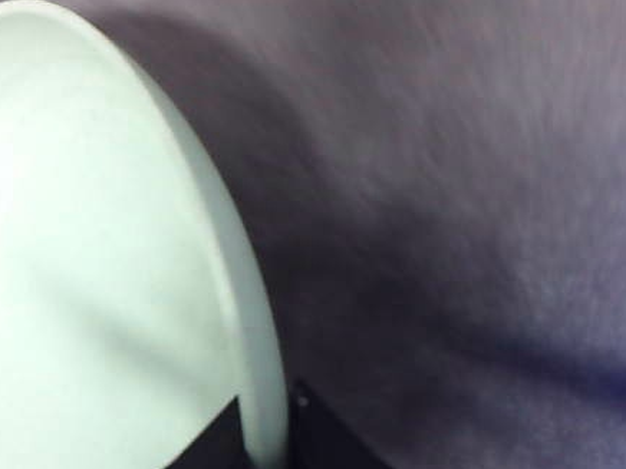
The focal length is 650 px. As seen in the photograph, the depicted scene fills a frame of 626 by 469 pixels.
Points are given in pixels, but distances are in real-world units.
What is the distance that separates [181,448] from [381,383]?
58mm

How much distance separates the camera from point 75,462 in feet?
0.64

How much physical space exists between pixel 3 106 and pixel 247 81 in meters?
0.08

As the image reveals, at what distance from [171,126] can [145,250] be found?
0.209 ft

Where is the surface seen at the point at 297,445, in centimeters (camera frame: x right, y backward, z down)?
(-0.2, -10.1, 3.3)

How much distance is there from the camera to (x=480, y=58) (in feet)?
0.50

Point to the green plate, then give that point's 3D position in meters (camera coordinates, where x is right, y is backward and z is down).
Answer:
[66,286], at (-0.077, -0.199, 0.016)

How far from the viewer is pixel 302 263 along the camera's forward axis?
16.9 centimetres

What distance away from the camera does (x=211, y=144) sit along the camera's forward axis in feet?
0.61

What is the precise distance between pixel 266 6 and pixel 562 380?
12.0 cm

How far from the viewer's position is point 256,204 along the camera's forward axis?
17.7 cm

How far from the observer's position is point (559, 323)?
14.1cm

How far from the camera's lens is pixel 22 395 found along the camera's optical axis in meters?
0.21

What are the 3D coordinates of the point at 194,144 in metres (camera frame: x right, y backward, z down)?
(-0.022, -0.120, -0.017)

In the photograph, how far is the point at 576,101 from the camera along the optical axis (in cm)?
14.2

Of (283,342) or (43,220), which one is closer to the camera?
(283,342)

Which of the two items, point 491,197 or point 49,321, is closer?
point 491,197

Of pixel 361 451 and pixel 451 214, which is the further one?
pixel 451 214
